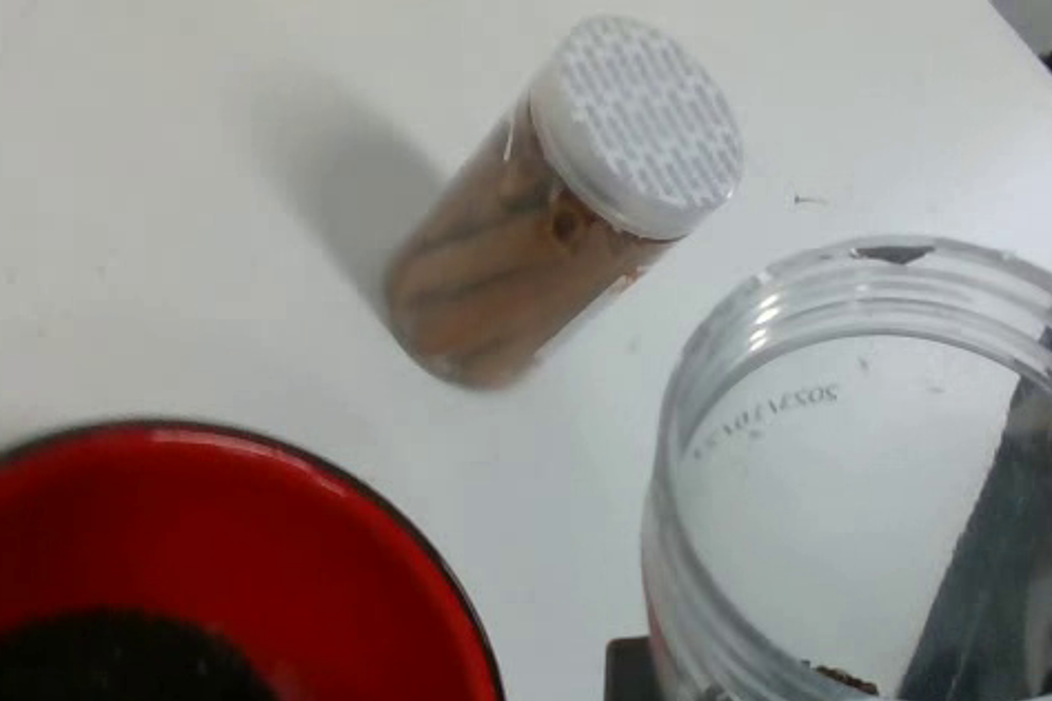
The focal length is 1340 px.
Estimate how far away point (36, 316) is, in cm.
38.0
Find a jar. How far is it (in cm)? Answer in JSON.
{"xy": [613, 154], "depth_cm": 36.5}
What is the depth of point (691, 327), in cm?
53.6
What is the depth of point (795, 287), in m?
0.184
